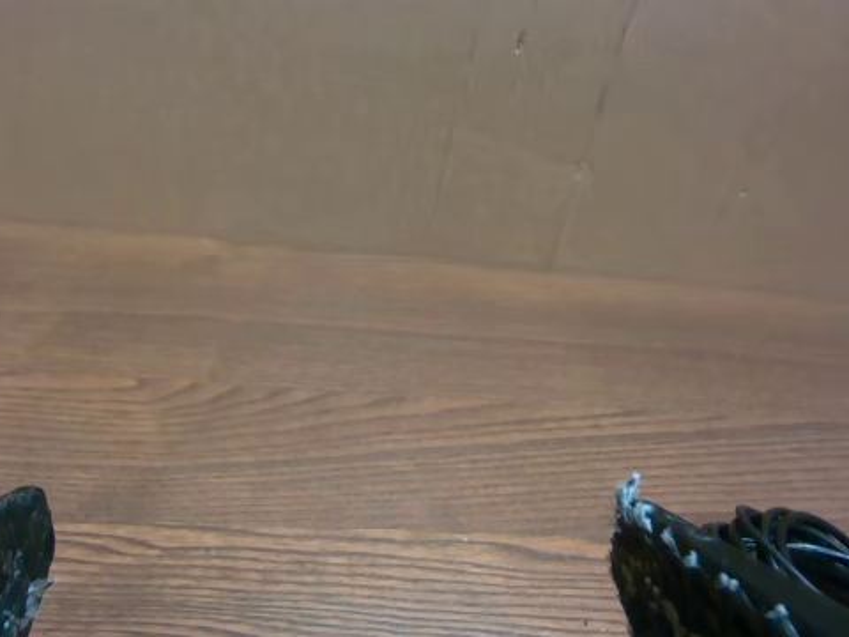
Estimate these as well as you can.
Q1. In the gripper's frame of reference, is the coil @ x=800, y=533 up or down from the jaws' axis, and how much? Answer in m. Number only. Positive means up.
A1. -0.165

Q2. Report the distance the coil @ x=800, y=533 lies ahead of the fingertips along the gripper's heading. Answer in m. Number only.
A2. 0.153

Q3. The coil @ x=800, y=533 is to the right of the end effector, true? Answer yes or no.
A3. yes

